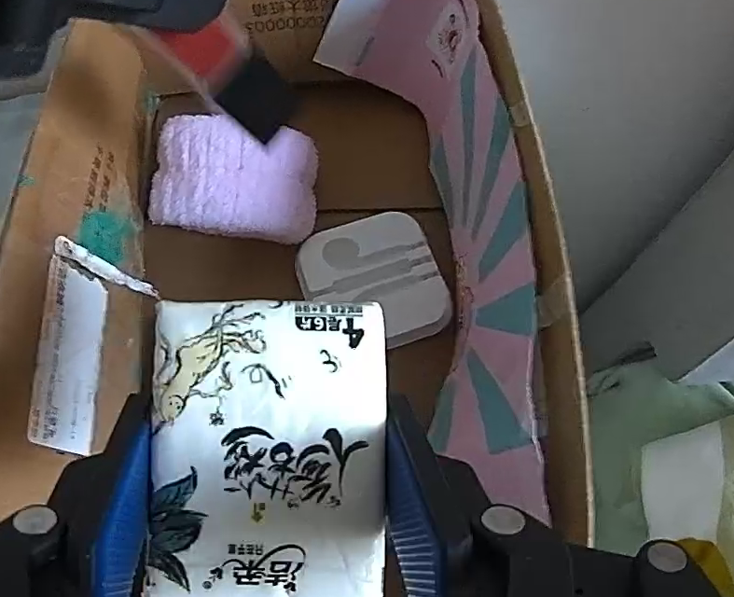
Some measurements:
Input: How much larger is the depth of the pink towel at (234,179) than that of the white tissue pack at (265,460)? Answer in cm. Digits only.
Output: 12.6
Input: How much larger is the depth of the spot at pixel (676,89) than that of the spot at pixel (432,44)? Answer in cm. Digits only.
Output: 11.1
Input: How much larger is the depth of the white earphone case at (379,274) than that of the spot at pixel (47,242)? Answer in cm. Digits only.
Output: 6.9
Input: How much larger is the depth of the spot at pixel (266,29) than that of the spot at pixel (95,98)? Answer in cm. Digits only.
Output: 4.8
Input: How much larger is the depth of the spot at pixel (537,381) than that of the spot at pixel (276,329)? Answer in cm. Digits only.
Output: 4.3
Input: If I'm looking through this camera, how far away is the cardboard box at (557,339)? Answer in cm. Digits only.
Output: 14.7
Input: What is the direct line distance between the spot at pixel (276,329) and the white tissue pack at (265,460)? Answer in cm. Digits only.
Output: 2.5
